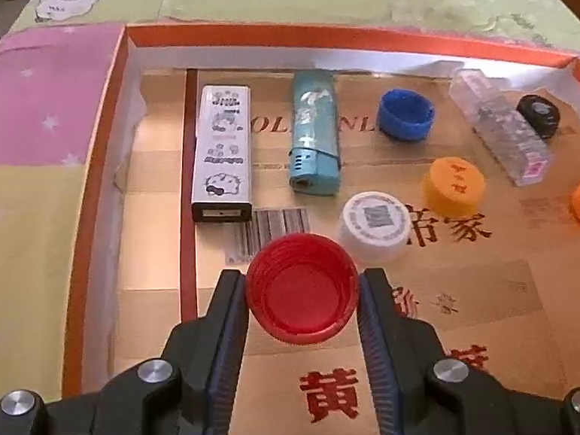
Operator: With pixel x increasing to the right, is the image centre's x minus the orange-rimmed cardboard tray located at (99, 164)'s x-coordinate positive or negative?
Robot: positive
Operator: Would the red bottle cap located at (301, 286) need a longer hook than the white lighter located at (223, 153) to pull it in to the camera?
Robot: no
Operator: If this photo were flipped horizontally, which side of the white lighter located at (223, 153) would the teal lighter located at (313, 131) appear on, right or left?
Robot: left
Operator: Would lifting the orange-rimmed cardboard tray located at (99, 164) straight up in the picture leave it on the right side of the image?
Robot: no
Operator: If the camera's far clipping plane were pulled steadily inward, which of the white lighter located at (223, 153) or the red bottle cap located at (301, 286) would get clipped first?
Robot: the white lighter
